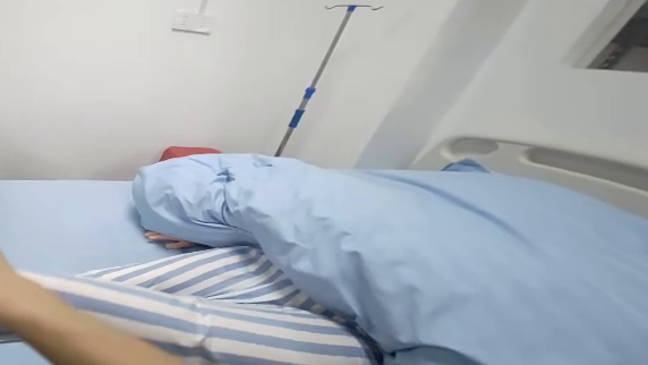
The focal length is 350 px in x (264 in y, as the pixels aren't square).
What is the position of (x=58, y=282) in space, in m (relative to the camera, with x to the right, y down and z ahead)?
(-0.221, 0.137, 0.284)

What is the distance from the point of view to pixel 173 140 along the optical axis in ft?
5.165

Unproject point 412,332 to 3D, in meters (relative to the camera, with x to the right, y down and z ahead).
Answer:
(0.088, 0.239, 0.592)

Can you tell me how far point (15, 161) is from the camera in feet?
4.076

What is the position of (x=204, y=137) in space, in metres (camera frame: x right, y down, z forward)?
(-0.453, -0.262, 1.647)

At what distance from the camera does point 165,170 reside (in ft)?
2.891

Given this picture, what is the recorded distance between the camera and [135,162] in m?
1.548

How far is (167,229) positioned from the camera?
859mm

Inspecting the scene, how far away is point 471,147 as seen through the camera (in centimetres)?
195.6

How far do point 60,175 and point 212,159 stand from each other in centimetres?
100.0

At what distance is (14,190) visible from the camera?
2.636 feet

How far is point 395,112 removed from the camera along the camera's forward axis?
1872 millimetres

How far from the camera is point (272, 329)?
0.553 metres
